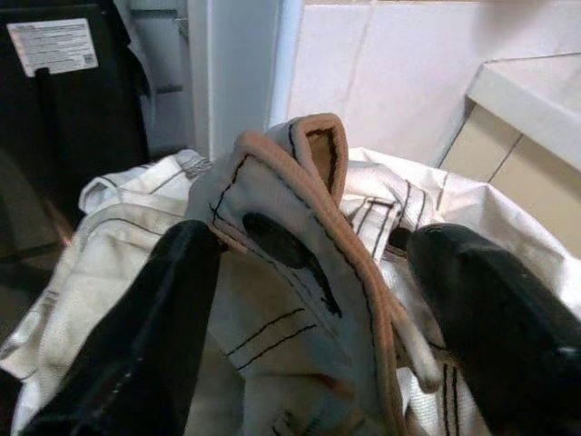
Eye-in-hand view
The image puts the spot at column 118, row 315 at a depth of 6.3cm.
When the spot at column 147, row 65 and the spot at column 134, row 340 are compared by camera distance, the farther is the spot at column 147, row 65.
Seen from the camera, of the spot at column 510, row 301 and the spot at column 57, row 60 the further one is the spot at column 57, row 60.
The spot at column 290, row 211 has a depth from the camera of 7.6cm.
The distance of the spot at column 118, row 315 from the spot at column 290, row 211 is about 3.7cm.
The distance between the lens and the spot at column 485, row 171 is 35.4cm.
